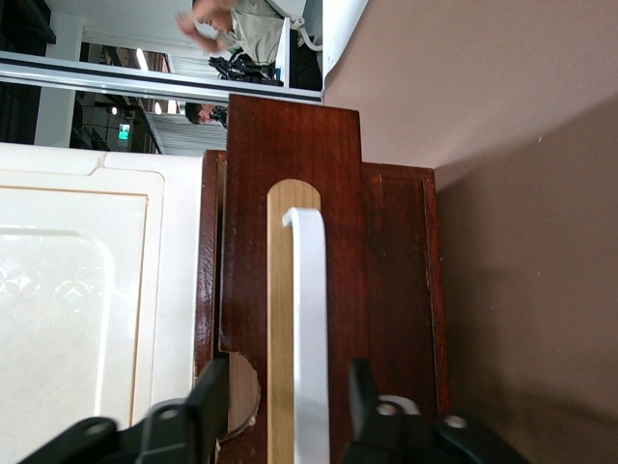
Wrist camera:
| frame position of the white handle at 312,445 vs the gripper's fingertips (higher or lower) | lower |
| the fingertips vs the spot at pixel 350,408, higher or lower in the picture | higher |
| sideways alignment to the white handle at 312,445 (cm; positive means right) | 1.2 |
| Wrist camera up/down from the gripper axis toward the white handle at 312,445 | down |
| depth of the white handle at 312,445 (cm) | 14.6 |
